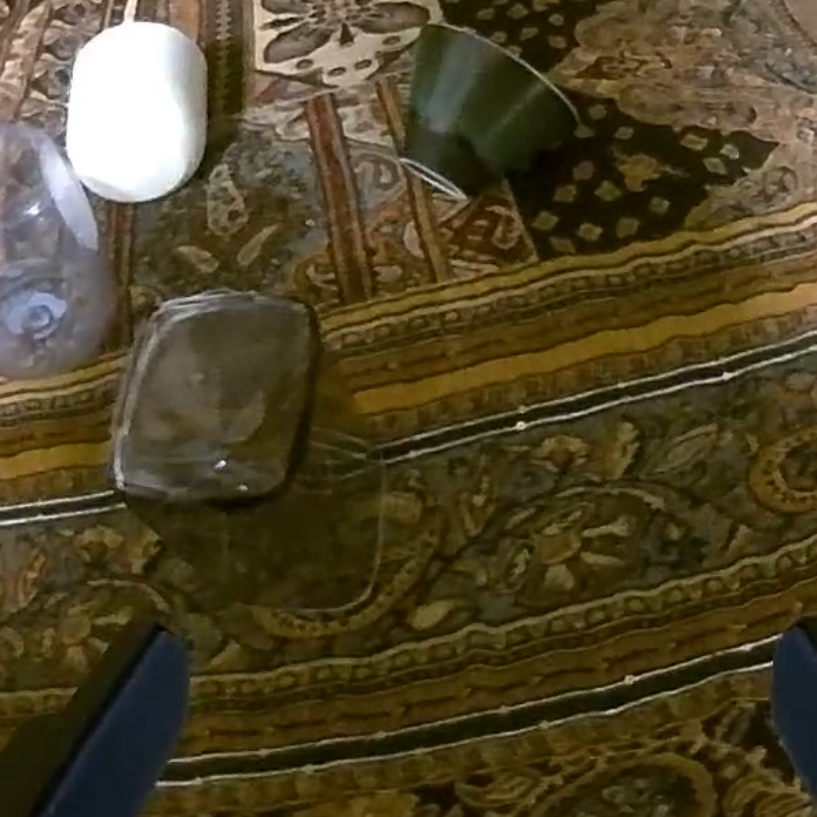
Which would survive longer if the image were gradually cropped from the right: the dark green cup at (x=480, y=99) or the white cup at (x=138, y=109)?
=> the white cup
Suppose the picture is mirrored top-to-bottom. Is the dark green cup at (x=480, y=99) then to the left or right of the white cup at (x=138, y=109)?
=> right
